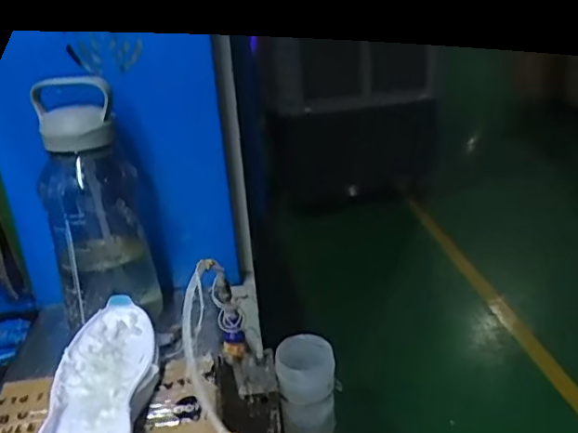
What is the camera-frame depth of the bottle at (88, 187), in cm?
70.7
